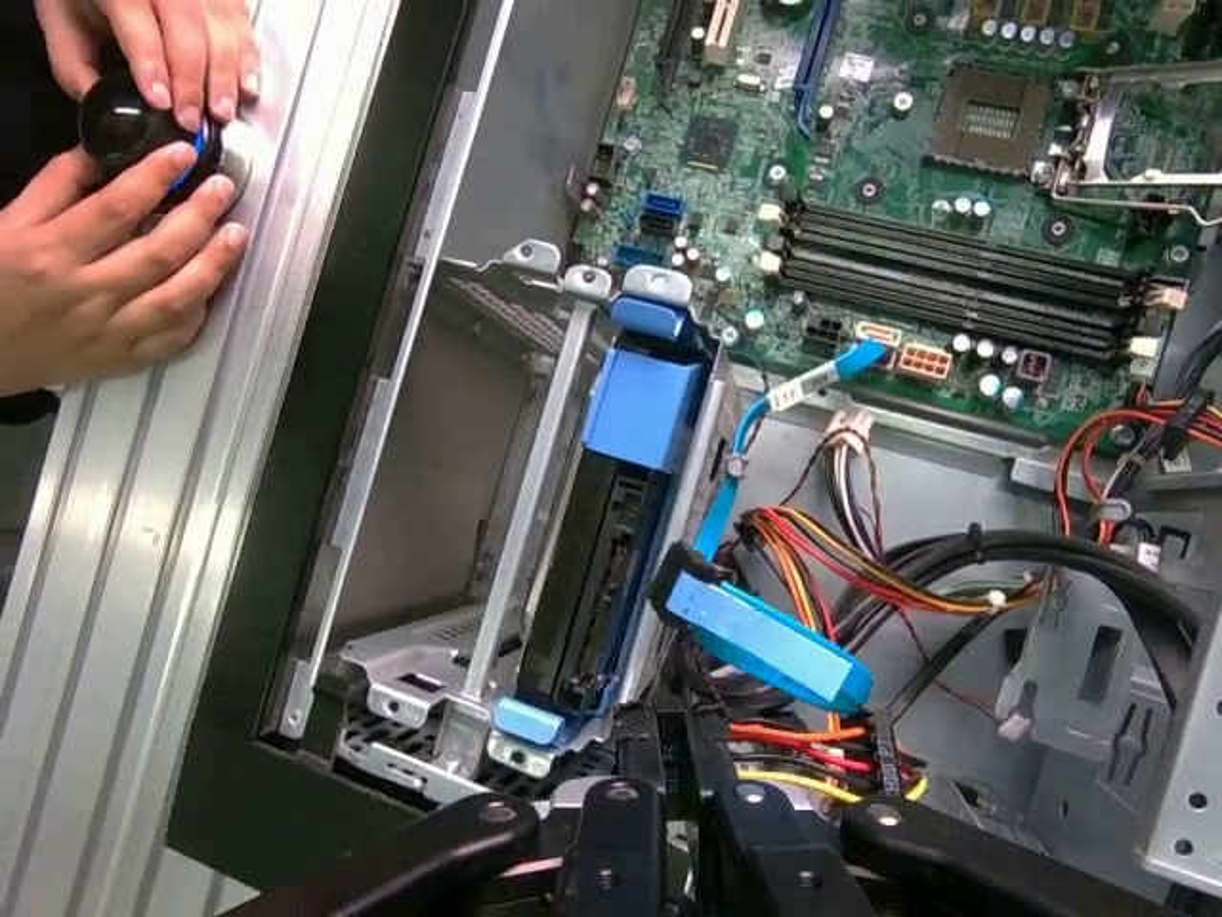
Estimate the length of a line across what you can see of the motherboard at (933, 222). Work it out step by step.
True size: about 24.7 cm
Edges: (579, 222), (1209, 222)
Apparent size = 1209 - 579 = 630 px
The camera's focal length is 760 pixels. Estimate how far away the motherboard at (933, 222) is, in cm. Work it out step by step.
Distance from the camera = focal length * true size / apparent size = 760 * 24.7 / 630 = 29.8 cm
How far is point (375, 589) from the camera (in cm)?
24.9
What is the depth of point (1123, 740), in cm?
25.2
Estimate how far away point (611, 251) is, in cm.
34.3
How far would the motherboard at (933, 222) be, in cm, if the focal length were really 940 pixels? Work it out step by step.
Distance from the camera = focal length * true size / apparent size = 940 * 24.7 / 630 = 36.9 cm
